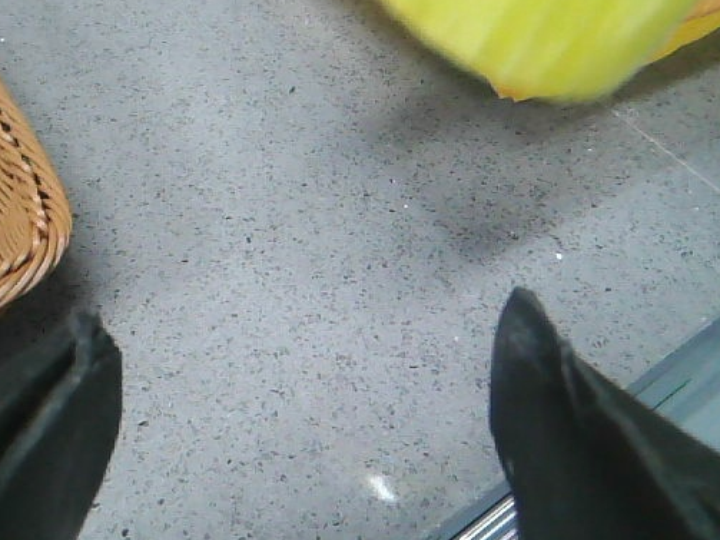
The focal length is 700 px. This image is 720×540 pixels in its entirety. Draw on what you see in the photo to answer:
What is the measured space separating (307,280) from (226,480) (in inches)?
3.92

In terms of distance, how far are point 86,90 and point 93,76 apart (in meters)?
0.014

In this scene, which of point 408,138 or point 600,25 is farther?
point 408,138

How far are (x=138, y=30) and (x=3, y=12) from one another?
0.092 meters

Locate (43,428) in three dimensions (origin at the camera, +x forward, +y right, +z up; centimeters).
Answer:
(8.2, -3.7, -1.8)

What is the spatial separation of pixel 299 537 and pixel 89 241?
17.3 cm

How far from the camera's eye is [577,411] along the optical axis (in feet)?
0.291

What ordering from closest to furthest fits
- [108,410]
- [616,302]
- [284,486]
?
1. [108,410]
2. [284,486]
3. [616,302]

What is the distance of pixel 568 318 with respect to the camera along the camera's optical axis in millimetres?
337

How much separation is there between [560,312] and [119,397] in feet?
0.878

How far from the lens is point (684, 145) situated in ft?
1.351

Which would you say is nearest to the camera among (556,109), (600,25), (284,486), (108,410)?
(108,410)

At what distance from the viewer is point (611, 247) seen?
0.364 meters

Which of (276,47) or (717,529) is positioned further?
(276,47)

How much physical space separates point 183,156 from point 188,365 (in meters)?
0.128

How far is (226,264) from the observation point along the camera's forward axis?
1.116 feet

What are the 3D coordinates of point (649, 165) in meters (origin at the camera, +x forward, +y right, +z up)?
(0.400, 0.161, 0.059)

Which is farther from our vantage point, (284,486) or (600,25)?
(284,486)

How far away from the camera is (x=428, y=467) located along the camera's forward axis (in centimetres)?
29.1

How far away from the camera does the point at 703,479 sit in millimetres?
74

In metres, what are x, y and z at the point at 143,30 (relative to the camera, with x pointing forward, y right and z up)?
(0.441, -0.141, 0.155)

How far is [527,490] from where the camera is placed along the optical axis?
4.00 inches

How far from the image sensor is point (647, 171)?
15.64 inches
